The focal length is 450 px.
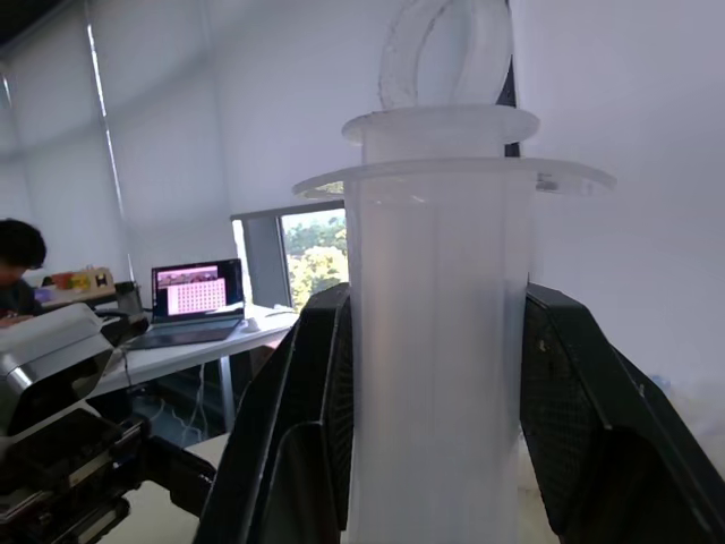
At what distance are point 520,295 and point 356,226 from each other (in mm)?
33

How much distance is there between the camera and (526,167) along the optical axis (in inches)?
3.08

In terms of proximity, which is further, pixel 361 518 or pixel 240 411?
pixel 361 518

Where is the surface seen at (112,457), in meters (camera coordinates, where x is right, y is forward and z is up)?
(-0.105, 0.192, -0.080)

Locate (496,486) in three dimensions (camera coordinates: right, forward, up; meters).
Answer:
(0.026, 0.086, -0.041)

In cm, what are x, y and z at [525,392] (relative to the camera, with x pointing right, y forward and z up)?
(3.1, 8.4, -2.3)

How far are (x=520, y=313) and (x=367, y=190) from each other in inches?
1.42

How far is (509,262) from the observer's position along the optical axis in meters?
0.080

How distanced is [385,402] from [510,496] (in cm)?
3.1

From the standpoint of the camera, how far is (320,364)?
0.231ft

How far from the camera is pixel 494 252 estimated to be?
79 mm

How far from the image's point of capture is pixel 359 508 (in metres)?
0.088

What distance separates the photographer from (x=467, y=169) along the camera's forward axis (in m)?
0.076

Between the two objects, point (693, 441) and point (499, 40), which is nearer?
point (693, 441)

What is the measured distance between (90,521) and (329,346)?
175mm

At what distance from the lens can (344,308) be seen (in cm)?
8.5

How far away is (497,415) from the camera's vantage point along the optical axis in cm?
8.4

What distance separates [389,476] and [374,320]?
3.1cm

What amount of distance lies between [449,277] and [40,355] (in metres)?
0.159

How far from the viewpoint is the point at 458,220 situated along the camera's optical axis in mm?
78
